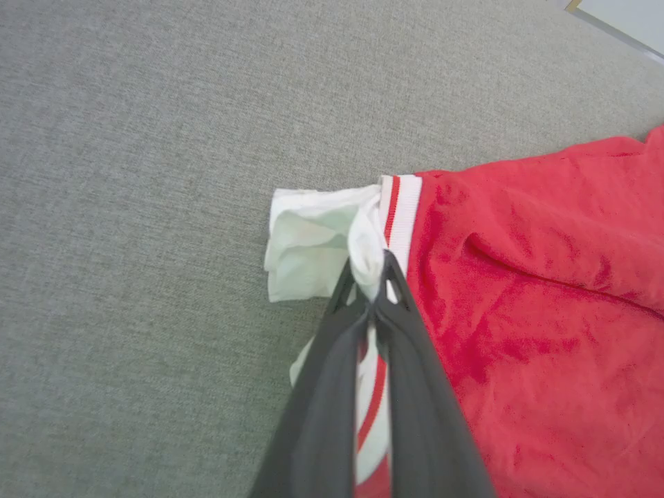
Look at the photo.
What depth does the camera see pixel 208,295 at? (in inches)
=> Depth: 5.7 inches.
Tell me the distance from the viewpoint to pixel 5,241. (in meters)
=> Estimated at 0.136 meters.
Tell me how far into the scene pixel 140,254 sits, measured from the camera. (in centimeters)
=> Around 14.3 centimeters.
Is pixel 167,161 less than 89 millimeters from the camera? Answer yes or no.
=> No.
